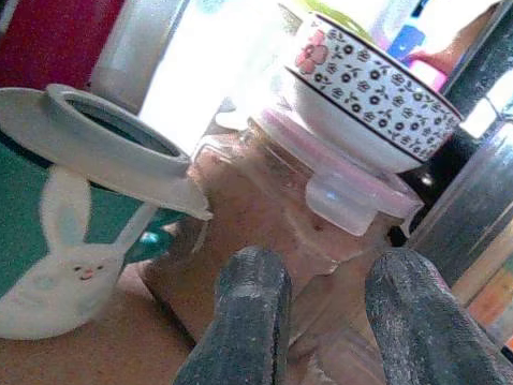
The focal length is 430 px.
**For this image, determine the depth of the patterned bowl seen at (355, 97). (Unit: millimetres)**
208 millimetres.

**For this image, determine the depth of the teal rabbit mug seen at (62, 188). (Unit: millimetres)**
159 millimetres.

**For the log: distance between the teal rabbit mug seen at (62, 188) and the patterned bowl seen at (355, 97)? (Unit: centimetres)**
~13.4 centimetres

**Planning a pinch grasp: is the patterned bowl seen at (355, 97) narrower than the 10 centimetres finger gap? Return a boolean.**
True

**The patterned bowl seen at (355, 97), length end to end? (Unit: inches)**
It's about 3.6 inches long.

